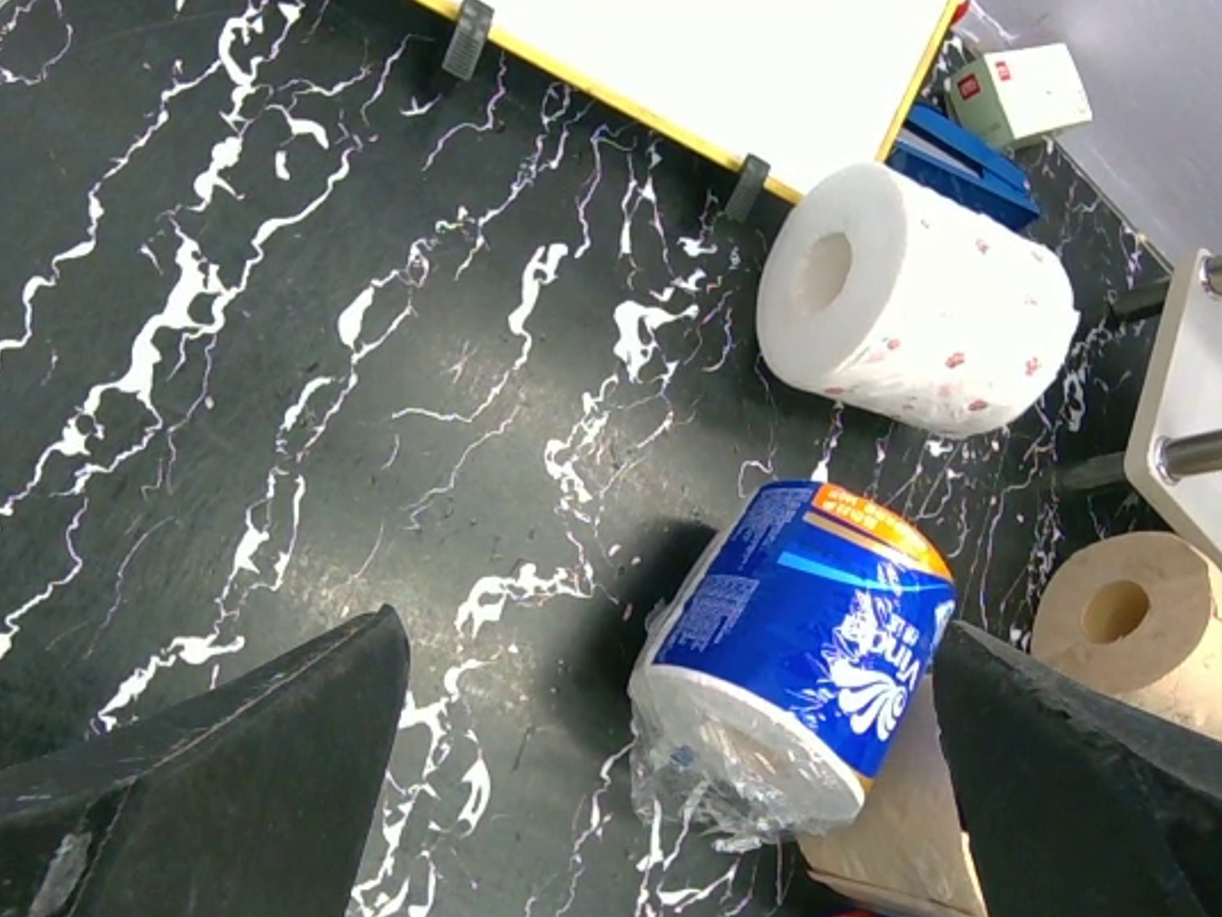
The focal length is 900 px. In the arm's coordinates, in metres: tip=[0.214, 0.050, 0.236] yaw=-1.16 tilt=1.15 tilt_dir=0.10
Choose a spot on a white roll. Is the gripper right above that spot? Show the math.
White roll: at (906, 309)
Going straight down, the gripper lands at: (336, 662)
Gap right in the picture ~ 0.203 m
Gap up in the picture ~ 0.153 m
Picture right, in the arm's axes = (cos(yaw), sin(yaw)) = (cos(-1.16), sin(-1.16)) = (0.399, -0.917)
Picture up, in the arm's axes = (-sin(yaw), cos(yaw)) = (0.917, 0.399)
Move = gap right * picture right + gap up * picture up = 0.203 * (0.399, -0.917) + 0.153 * (0.917, 0.399) = (0.221, -0.125) m
New position = tip + move = (0.214, 0.050) + (0.221, -0.125) = (0.435, -0.075) m
Length of the move = sqrt(0.221**2 + (-0.125)**2) = 0.254 m
Lined up (within 0.02 m)? 0.254 >= 0.02, so no
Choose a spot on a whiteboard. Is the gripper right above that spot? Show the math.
Whiteboard: at (789, 69)
Going straight down, the gripper lands at: (336, 662)
Gap right in the picture ~ 0.174 m
Gap up in the picture ~ 0.283 m
Picture right, in the arm's axes = (cos(yaw), sin(yaw)) = (cos(-1.16), sin(-1.16)) = (0.399, -0.917)
Picture up, in the arm's axes = (-sin(yaw), cos(yaw)) = (0.917, 0.399)
Move = gap right * picture right + gap up * picture up = 0.174 * (0.399, -0.917) + 0.283 * (0.917, 0.399) = (0.329, -0.047) m
New position = tip + move = (0.214, 0.050) + (0.329, -0.047) = (0.543, 0.003) m
Length of the move = sqrt(0.329**2 + (-0.047)**2) = 0.332 m
Lined up (within 0.02 m)? 0.332 >= 0.02, so no
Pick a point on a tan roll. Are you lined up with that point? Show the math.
Tan roll: at (1143, 623)
Going straight down, the gripper lands at: (336, 662)
Gap right in the picture ~ 0.401 m
Gap up in the picture ~ 0.027 m
Picture right, in the arm's axes = (cos(yaw), sin(yaw)) = (cos(-1.16), sin(-1.16)) = (0.399, -0.917)
Picture up, in the arm's axes = (-sin(yaw), cos(yaw)) = (0.917, 0.399)
Move = gap right * picture right + gap up * picture up = 0.401 * (0.399, -0.917) + 0.027 * (0.917, 0.399) = (0.185, -0.357) m
New position = tip + move = (0.214, 0.050) + (0.185, -0.357) = (0.399, -0.307) m
Length of the move = sqrt(0.185**2 + (-0.357)**2) = 0.402 m
Lined up (within 0.02 m)? 0.402 >= 0.02, so no
